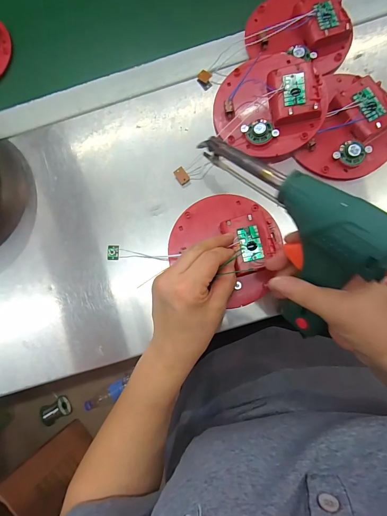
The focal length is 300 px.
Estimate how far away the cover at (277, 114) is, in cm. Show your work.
Opposite edges: (213, 105), (328, 105)
Real span ≈ 12.9 cm
Span in the image = 328 - 213 = 115 px
Depth = focal length * real span / span in the image = 300 * 12.9 / 115 = 33.7 cm
